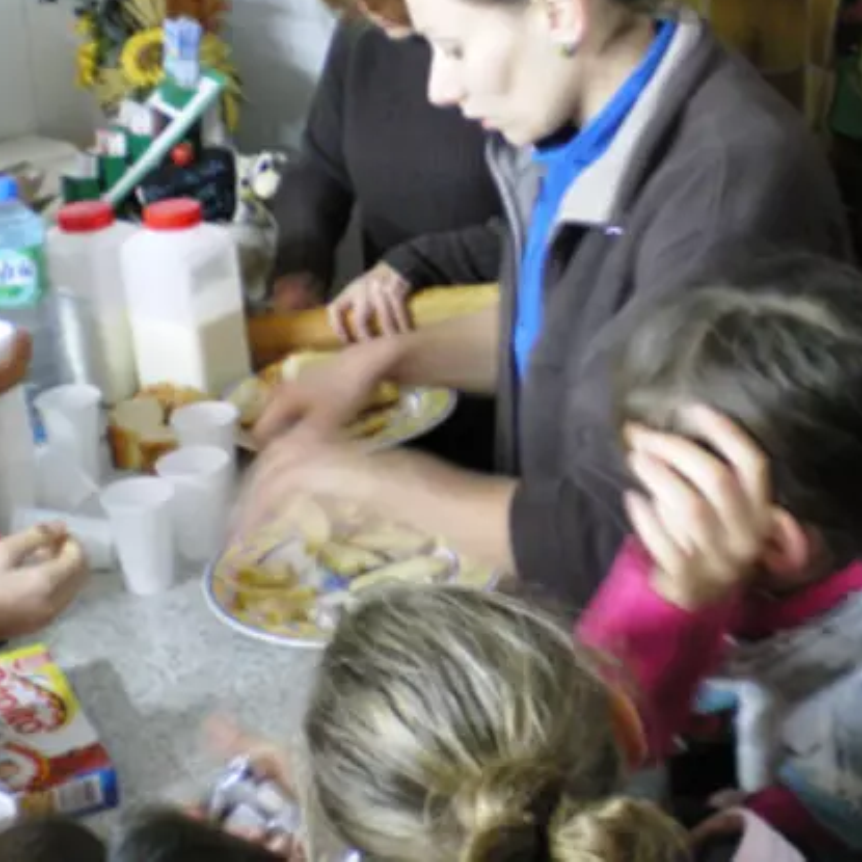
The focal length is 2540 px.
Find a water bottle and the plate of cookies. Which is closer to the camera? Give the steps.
Water bottle: at (17, 273), depth ≈ 273.3 cm
Plate of cookies: at (322, 572), depth ≈ 245.2 cm
Compare the depths: 245.2 < 273.3
Answer: plate of cookies
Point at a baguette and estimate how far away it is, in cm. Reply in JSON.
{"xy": [325, 337], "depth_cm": 295.9}
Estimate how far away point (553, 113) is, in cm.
251.3
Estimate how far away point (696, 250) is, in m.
2.351
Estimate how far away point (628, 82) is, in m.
2.468
